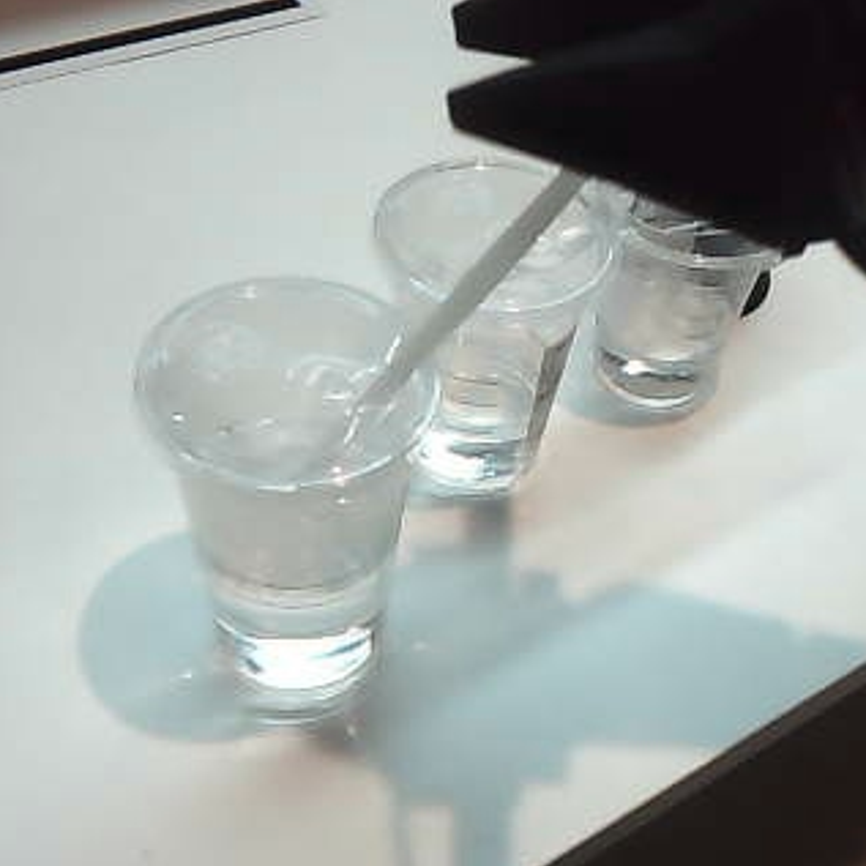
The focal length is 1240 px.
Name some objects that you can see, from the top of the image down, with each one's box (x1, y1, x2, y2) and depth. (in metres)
1. clear plastic cup: [374, 158, 612, 494]; 0.508 m
2. clear plastic cup: [137, 279, 437, 713]; 0.392 m

